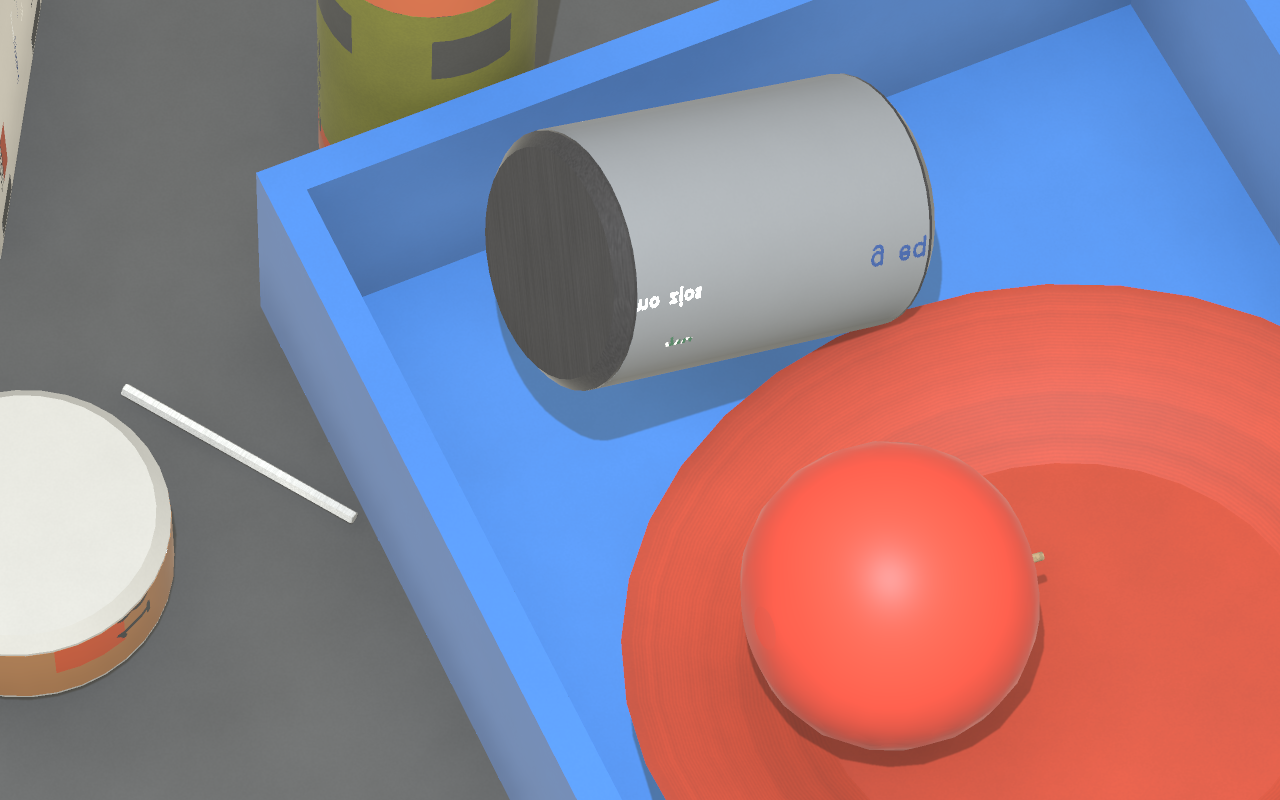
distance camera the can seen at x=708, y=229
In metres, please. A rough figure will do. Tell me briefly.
The depth is 1.4 m.

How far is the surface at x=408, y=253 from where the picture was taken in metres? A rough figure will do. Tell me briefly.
It's roughly 1.5 m from the lens.

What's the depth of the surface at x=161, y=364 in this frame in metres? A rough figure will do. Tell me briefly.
Around 1.5 m.

